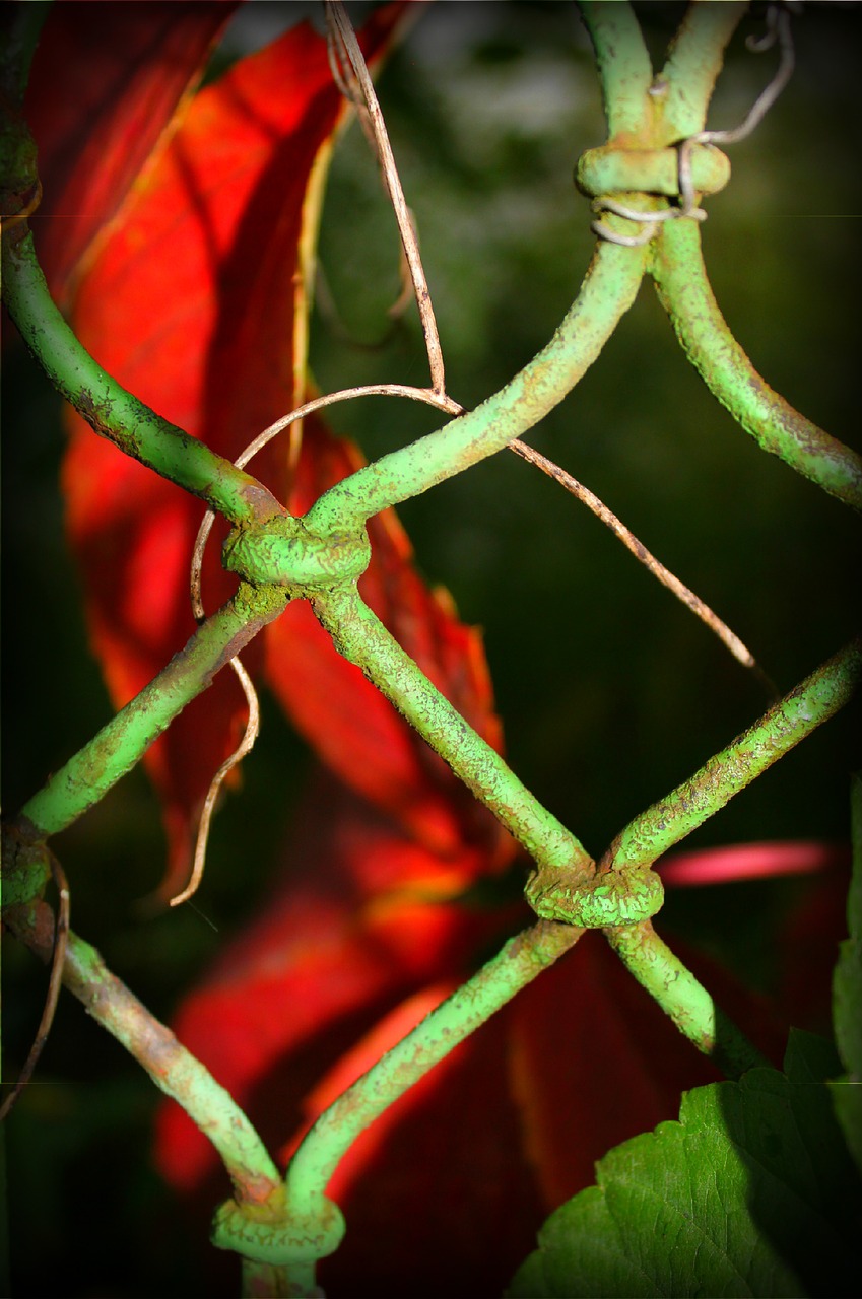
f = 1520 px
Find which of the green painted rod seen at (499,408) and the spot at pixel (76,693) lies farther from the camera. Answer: Probably the spot at pixel (76,693).
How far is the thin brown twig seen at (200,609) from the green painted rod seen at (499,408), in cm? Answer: 5.0 cm
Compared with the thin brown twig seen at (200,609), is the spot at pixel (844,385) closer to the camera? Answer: no
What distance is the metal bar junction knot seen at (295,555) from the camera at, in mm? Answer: Somewhere near 167 mm.
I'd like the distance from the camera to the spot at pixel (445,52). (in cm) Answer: About 21.9 cm from the camera.
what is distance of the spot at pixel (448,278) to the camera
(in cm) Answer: Roughly 24.2 cm.
